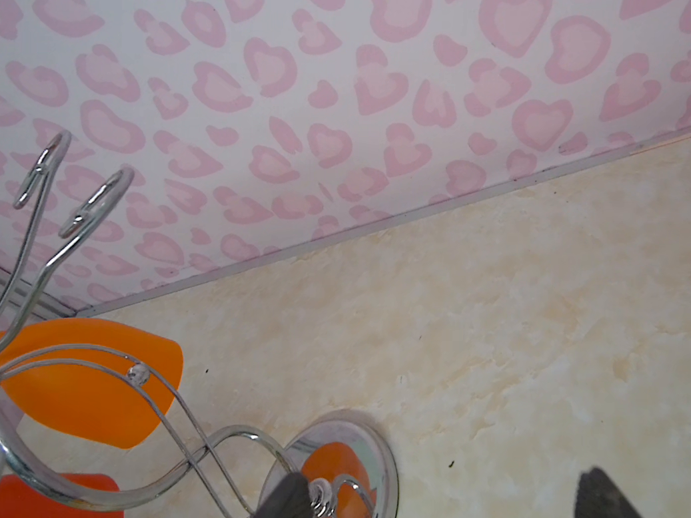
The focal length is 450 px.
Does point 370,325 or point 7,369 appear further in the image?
point 370,325

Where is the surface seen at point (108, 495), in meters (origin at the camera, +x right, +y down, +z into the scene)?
(-0.123, 0.118, 0.277)

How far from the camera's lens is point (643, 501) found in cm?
31.2

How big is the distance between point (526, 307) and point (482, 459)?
14.8cm

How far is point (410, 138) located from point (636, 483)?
0.416 m

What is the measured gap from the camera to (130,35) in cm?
52.3

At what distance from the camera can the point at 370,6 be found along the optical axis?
0.448 meters

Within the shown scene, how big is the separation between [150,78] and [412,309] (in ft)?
1.268

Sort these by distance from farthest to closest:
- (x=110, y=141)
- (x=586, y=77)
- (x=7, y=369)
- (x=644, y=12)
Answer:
(x=110, y=141) → (x=586, y=77) → (x=644, y=12) → (x=7, y=369)

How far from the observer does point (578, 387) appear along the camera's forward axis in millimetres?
380

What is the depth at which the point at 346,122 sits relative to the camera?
55.4cm

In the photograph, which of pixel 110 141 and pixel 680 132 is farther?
pixel 110 141

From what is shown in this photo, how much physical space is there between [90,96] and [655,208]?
2.145 ft

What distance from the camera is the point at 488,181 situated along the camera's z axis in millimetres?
587

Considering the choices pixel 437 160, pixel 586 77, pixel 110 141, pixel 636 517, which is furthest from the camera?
pixel 110 141

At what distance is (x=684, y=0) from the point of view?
0.379 m

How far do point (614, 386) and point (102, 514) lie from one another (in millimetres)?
406

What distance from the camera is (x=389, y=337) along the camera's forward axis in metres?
0.523

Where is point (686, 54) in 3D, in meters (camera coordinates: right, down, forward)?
(0.368, -0.209, 0.414)

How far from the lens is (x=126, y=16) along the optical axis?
50.7 centimetres

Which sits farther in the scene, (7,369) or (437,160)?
(437,160)

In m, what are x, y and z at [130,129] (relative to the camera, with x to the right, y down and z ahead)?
(-0.255, -0.152, 0.616)

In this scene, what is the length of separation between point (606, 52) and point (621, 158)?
12.1 centimetres
